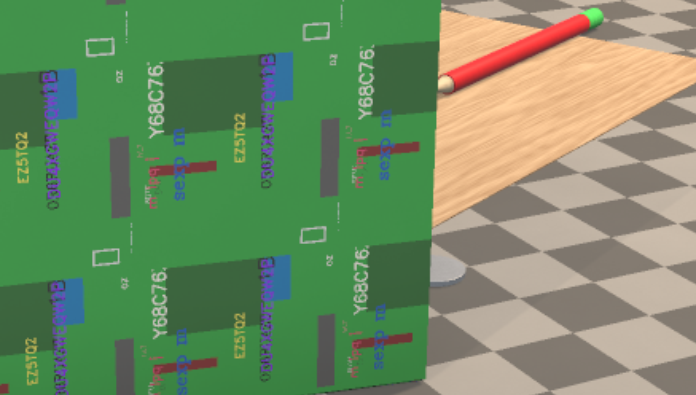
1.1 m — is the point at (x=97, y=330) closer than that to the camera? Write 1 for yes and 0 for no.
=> 1
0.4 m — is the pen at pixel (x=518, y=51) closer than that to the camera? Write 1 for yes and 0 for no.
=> 0
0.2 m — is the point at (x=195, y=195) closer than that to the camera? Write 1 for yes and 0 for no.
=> 0
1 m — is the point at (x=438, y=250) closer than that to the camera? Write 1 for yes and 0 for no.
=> 1
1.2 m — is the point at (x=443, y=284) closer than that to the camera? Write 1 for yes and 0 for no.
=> 1
